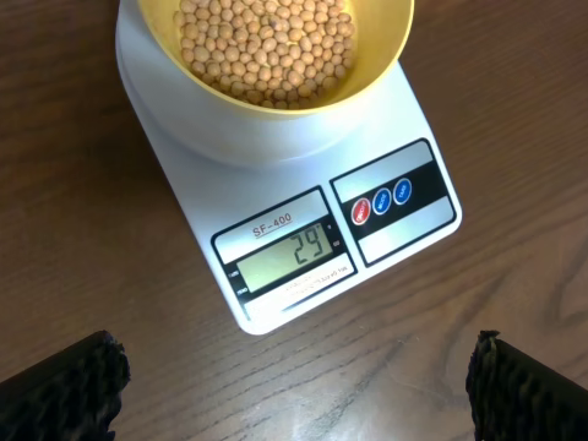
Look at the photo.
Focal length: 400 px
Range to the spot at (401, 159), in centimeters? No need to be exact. About 24 cm from the camera.
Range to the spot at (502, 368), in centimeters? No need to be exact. About 9 cm from the camera.
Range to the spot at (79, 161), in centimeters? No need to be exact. About 23 cm from the camera.
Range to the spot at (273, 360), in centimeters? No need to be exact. About 24 cm from the camera.
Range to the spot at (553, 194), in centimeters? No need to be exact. About 28 cm from the camera.
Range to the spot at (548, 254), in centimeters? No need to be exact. About 27 cm from the camera.
